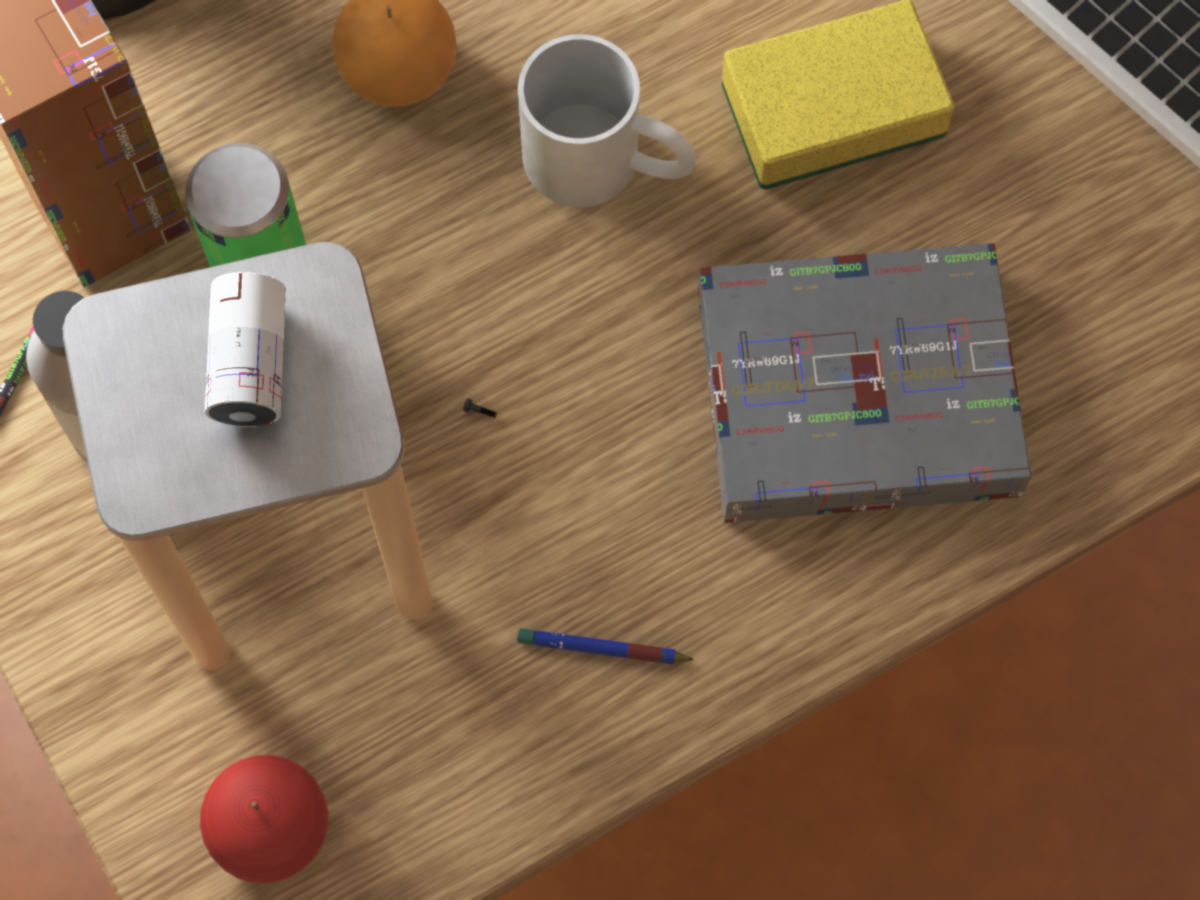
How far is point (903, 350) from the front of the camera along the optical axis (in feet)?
4.42

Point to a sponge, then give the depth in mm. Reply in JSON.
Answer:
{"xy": [836, 94], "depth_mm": 1396}

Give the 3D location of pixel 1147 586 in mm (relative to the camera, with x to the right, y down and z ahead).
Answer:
(508, 127, 2316)

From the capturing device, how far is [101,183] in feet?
4.29

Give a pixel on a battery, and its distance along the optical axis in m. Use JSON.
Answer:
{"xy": [245, 350], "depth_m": 1.089}

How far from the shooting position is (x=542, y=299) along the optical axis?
4.580 feet

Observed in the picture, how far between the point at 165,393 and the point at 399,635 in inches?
10.38

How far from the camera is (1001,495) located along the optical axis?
1.35 metres

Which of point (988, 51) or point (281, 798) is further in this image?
point (988, 51)

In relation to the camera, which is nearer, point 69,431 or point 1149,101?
point 69,431

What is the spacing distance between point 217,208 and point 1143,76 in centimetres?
53.7

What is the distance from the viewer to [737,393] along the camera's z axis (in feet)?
4.40

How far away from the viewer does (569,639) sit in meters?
1.32

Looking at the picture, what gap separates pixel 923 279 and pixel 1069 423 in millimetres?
114

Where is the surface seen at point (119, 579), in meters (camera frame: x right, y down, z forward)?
(-0.259, 0.070, 1.343)

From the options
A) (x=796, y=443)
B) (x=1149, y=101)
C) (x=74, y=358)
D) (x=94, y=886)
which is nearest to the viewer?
(x=74, y=358)

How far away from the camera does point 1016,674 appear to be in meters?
2.29

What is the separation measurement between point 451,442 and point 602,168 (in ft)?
0.56

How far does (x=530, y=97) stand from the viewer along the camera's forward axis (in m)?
1.39
